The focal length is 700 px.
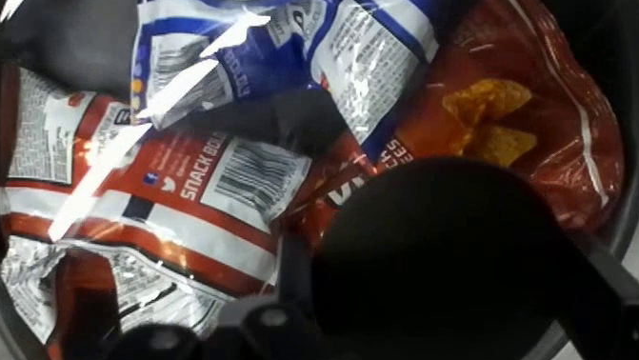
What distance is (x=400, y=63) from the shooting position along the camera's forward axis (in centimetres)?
25.8

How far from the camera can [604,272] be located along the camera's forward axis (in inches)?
5.57

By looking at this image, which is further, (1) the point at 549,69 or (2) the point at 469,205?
(1) the point at 549,69

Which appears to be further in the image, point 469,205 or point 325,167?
point 325,167

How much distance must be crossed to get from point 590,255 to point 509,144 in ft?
0.441

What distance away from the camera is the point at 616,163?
26.9 cm

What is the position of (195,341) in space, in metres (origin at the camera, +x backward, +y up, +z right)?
(-0.116, -0.027, -0.021)

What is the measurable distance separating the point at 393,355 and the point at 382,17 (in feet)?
0.442

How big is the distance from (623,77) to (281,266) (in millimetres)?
185

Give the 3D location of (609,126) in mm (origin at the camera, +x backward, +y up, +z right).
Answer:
(-270, 20, 111)

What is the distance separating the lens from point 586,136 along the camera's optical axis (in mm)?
273

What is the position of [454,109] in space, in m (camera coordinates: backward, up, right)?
(-0.279, 0.028, 0.053)

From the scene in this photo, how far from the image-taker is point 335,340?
0.159 m

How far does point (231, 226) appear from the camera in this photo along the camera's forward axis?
25.8 cm

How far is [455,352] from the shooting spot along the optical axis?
161 millimetres

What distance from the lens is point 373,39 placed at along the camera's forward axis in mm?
254

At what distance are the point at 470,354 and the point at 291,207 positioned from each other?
0.405ft

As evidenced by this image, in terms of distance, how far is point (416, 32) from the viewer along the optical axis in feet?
0.832

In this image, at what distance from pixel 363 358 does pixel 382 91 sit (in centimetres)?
12.6
